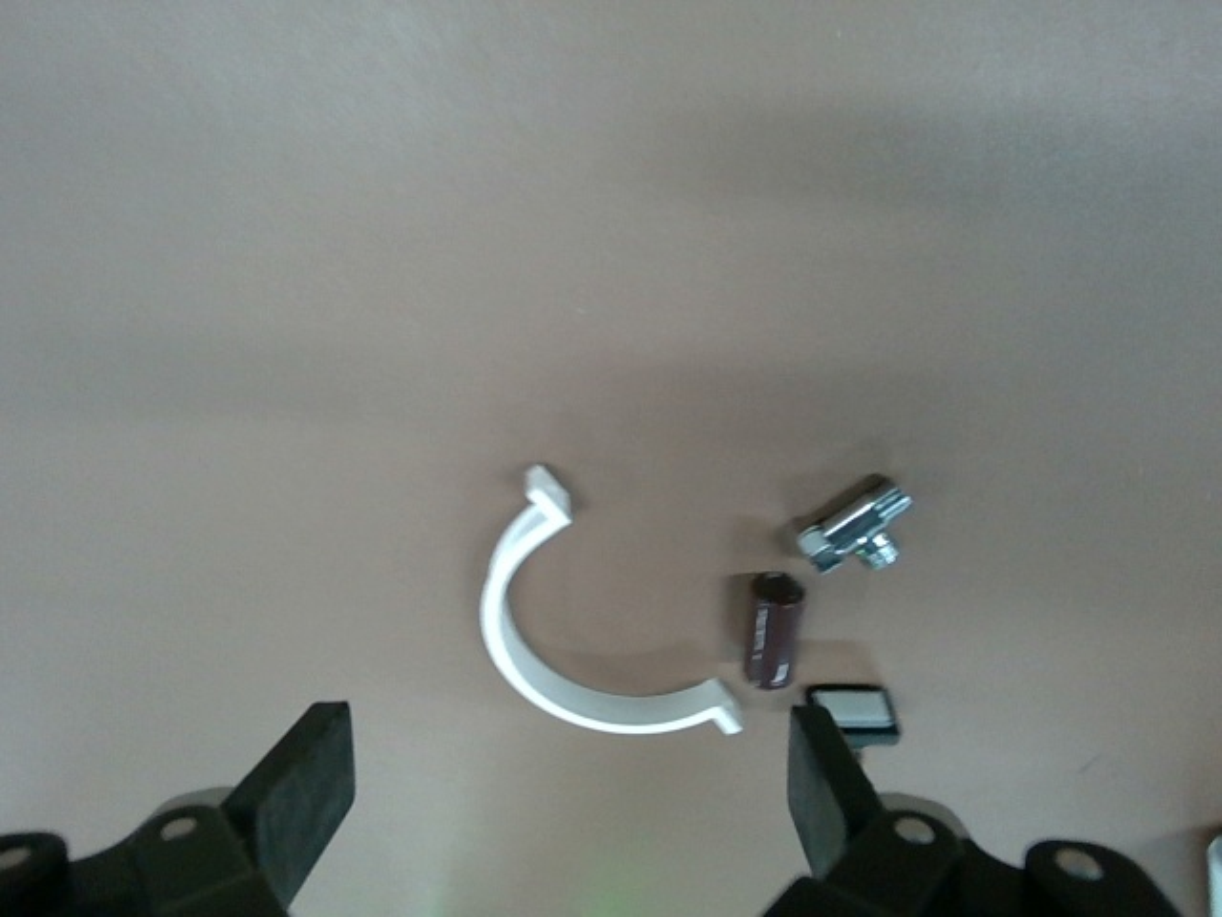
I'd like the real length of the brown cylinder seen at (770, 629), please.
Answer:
That's around 67 millimeters.
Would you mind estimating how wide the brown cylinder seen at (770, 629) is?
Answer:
Best guess: 27 millimeters.
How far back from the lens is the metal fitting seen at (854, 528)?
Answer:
380 millimeters from the camera.
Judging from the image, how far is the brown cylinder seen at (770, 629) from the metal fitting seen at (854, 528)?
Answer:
roughly 72 millimeters
